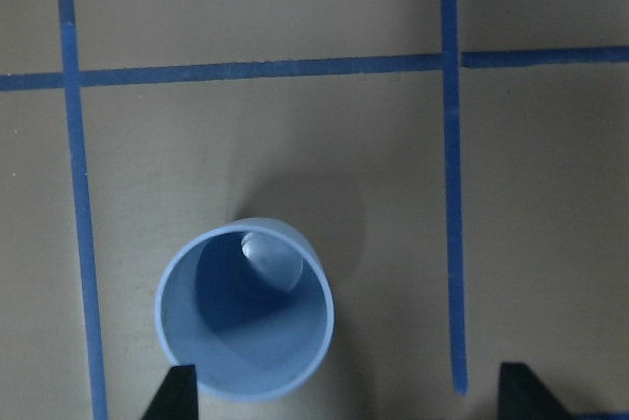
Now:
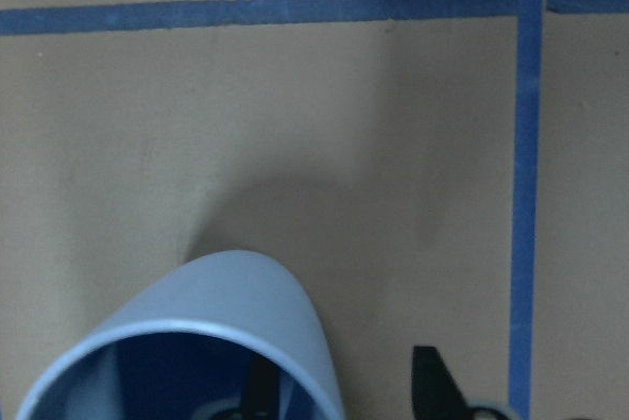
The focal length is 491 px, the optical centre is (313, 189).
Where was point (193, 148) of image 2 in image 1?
[236, 155]
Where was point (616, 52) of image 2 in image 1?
[508, 91]
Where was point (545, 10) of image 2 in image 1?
[460, 66]
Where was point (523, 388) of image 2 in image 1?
[459, 318]
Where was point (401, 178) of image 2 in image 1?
[371, 173]
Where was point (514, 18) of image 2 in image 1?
[441, 71]
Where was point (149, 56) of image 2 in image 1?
[209, 97]
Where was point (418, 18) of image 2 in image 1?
[379, 72]
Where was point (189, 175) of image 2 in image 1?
[233, 173]
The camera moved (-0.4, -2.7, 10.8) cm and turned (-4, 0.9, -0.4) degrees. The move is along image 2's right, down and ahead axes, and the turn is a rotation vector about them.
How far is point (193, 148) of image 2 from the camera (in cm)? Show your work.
In image 1: (236, 155)
Lens distortion: small
Corrected for the turn = (236, 155) rotated by (4, -0.9, 0.4) degrees = (228, 120)
Shift in x = 228 - 193 = 35 px
Pixels from centre = 228 - 313 = -85 px
Depth = (focal length · move right - pixels from centre · move ahead) / shift = (491 · (-0.4) - (-85) · 10.8) / 35 = (-196.4 - (-918)) / 35 = 721.6 / 35 = 20.6 cm
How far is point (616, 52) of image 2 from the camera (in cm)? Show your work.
In image 1: (508, 91)
Lens distortion: small
Corrected for the turn = (508, 91) rotated by (4, -0.9, 0.4) degrees = (503, 57)
Shift in x = 503 - 616 = -113 px
Pixels from centre = 503 - 313 = 190 px
Depth = (focal length · move right - pixels from centre · move ahead) / shift = (491 · (-0.4) - 190 · 10.8) / (-113) = (-196.4 - 2052) / (-113) = -2248.4 / (-113) = 19.9 cm
